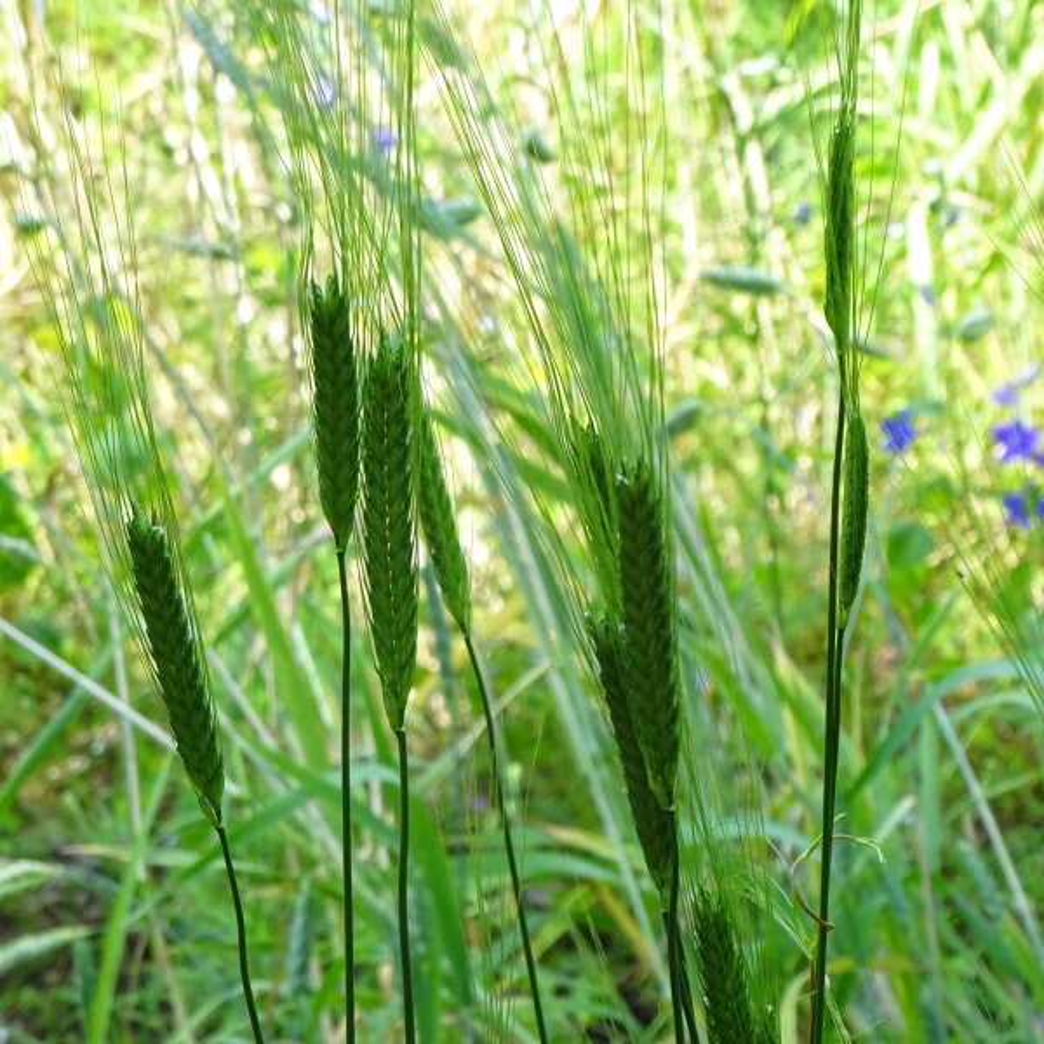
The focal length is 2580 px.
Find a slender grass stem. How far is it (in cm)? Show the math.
Location: (345, 794)
Edges: (341, 550), (348, 1041)
Span in the image = √((348 − 341)² + (1041 − 550)²) = 491 px
Physical span ≈ 9.0 cm
Depth = focal length × physical span ÷ span in the image = 2580 × 9.0 ÷ 491 = 47.3 cm
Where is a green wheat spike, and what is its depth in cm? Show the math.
Location: (390, 526)
Edges: (383, 338), (397, 728)
Span in the image = √((397 − 383)² + (728 − 338)²) = 390 px
Physical span ≈ 7.3 cm
Depth = focal length × physical span ÷ span in the image = 2580 × 7.3 ÷ 390 = 48.3 cm
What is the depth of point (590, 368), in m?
0.465
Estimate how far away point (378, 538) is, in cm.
48.2
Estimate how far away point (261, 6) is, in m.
0.501
